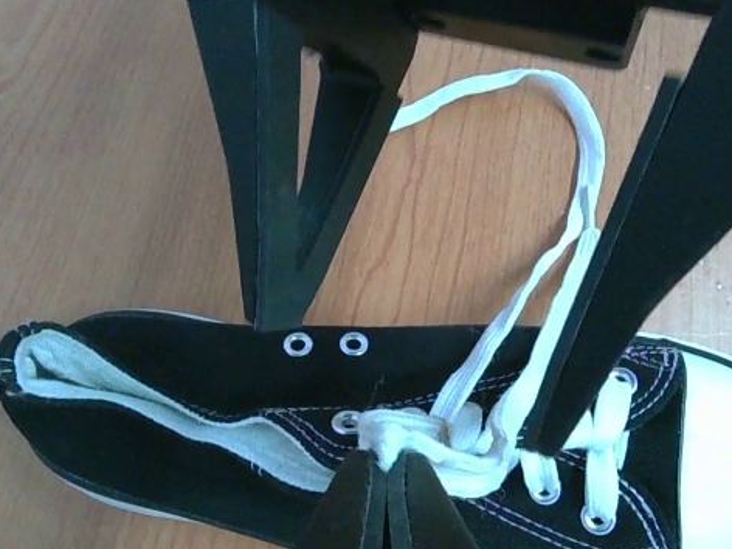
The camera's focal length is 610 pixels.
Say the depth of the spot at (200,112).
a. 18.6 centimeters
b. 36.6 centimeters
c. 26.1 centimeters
c
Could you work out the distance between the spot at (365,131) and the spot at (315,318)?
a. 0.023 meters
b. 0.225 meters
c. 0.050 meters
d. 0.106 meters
d
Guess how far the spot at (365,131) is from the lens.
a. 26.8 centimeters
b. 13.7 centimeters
b
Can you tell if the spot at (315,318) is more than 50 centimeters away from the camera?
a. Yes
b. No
b
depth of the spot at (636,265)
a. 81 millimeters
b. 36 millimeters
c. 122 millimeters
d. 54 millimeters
a
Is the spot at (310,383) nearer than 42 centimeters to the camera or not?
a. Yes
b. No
a
